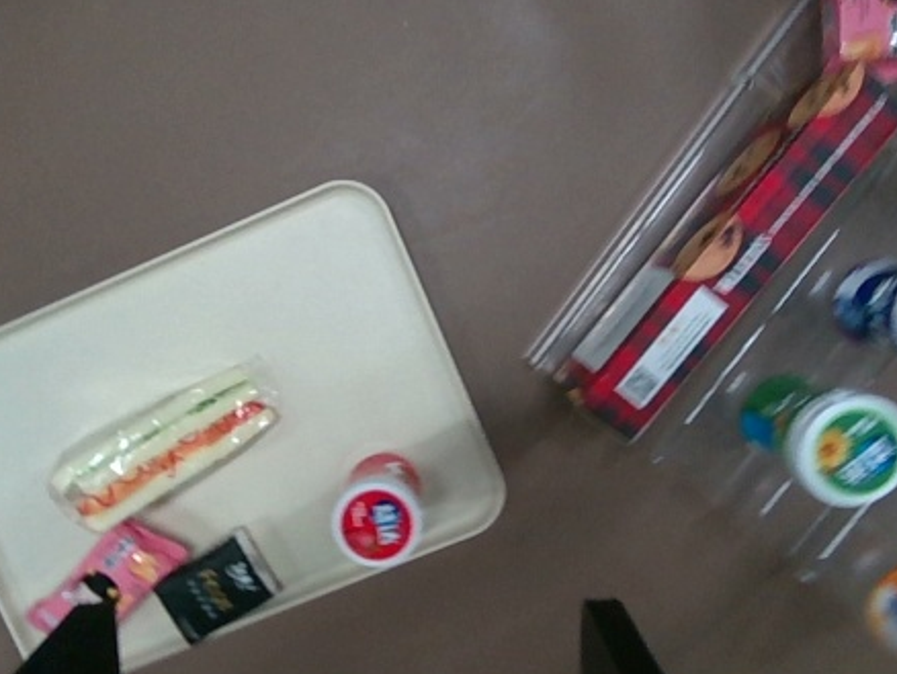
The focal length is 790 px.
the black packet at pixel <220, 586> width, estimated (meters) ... 0.070
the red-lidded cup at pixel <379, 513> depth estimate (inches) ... 19.0
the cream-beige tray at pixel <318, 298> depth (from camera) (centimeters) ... 55.3
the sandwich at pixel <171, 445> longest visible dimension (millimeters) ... 152
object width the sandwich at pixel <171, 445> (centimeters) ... 5.4
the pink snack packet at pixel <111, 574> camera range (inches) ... 21.4
